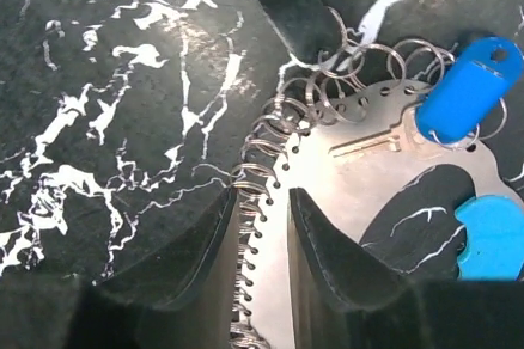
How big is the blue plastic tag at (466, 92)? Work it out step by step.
Actual size ≈ 4.8 cm
Endpoints: (427, 137), (511, 42)
Size in the image = √((511 - 427)² + (137 - 42)²) = 127 px
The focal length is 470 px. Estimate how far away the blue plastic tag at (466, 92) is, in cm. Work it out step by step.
Distance = focal length · actual size / size in the image = 470 · 4.8 / 127 = 17.8 cm
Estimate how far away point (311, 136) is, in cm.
20.5
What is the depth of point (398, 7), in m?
0.18
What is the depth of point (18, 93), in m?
0.23
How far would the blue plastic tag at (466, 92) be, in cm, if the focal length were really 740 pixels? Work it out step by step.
Distance = focal length · actual size / size in the image = 740 · 4.8 / 127 = 28.0 cm
